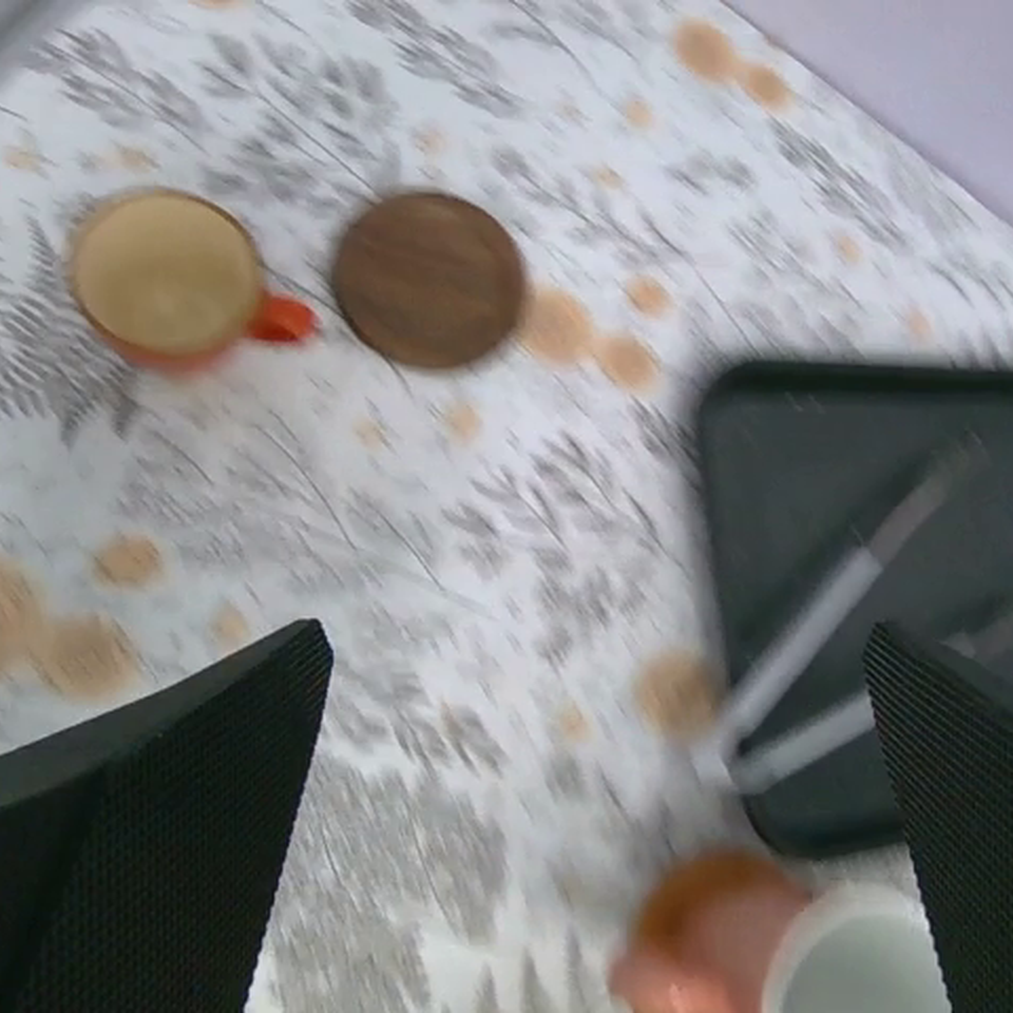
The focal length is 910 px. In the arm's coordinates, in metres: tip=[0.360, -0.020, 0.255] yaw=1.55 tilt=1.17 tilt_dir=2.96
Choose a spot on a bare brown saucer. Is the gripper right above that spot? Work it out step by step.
Bare brown saucer: at (429, 281)
Spot straight below the gripper: (389, 707)
Offset right in the image ≈ 0.003 m
Offset up in the image ≈ 0.188 m
Image right, in the arm's axes = (cos(yaw), sin(yaw)) = (cos(1.55), sin(1.55)) = (0.021, 1.000)
Image up, in the arm's axes = (-sin(yaw), cos(yaw)) = (-1.000, 0.021)
Move = offset right × image right + offset up × image up = 0.003 × (0.021, 1.000) + 0.188 × (-1.000, 0.021) = (-0.188, 0.007) m
Target = tip + move = (0.360, -0.020) + (-0.188, 0.007) = (0.172, -0.013) m
Length of the move = √((-0.188)² + 0.007²) = 0.188 m
Lined up (within 0.02 m)? 0.188 ≥ 0.02, so no
